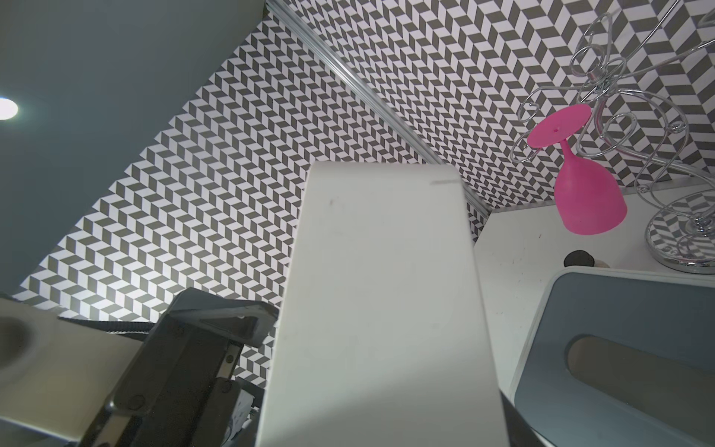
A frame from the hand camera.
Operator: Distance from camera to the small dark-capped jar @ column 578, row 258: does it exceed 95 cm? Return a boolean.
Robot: False
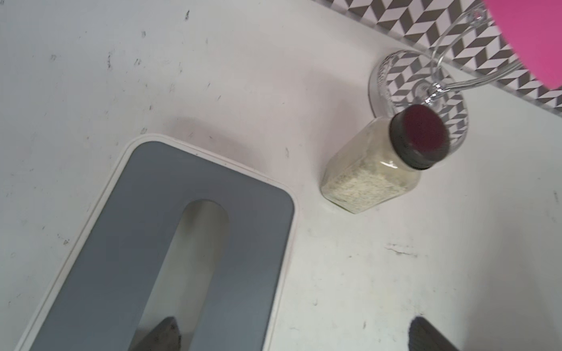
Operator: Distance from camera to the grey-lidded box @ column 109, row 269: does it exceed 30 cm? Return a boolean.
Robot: False
